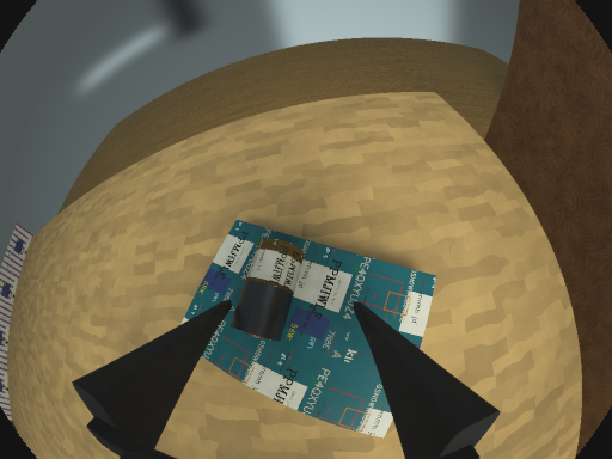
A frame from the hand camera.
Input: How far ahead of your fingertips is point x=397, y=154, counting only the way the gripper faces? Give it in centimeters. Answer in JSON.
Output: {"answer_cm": 12.7}
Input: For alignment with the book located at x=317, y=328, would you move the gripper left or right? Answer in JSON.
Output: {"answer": "right"}
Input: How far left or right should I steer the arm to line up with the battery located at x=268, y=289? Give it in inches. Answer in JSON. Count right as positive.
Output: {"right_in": -0.5}
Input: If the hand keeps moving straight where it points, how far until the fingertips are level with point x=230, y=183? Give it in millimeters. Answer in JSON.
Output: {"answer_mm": 148}
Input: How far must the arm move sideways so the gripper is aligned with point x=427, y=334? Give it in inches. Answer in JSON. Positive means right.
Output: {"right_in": 4.1}
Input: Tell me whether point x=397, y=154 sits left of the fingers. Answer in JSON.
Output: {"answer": false}
